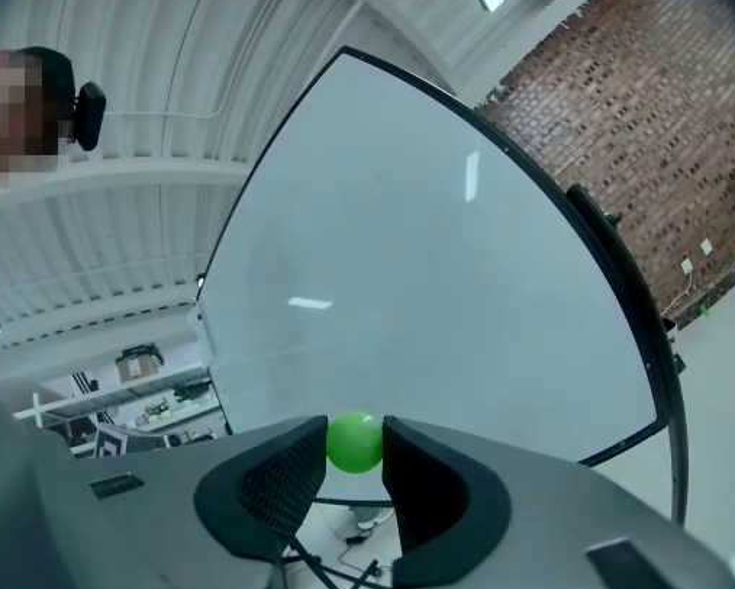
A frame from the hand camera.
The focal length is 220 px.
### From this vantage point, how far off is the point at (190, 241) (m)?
Approximately 1.937m

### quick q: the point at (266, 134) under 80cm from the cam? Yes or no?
No

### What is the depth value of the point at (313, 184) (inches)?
Approximately 17.4in

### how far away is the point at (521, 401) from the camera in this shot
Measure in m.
Approximately 0.251m

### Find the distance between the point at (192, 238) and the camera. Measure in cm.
Approximately 191.9cm

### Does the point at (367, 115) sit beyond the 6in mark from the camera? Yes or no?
Yes

